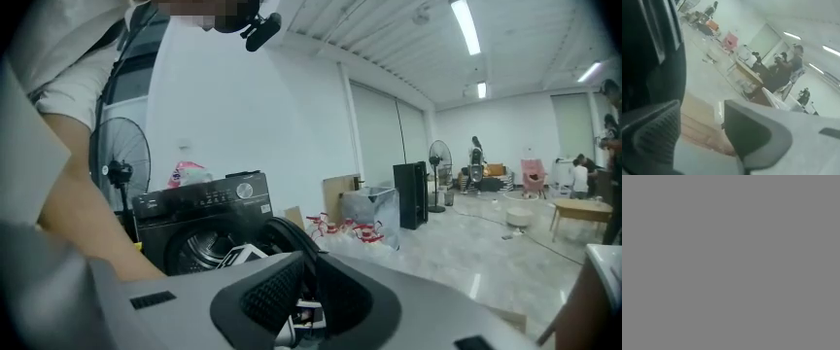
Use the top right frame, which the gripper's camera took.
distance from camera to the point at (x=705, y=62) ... 281 cm.
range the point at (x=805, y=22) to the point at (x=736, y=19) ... 324 cm.
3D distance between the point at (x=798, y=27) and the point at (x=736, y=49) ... 325 cm.
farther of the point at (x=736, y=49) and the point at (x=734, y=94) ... The point at (x=736, y=49).
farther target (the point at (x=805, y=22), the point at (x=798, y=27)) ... The point at (x=798, y=27).
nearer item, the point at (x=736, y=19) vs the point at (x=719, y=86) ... The point at (x=719, y=86).
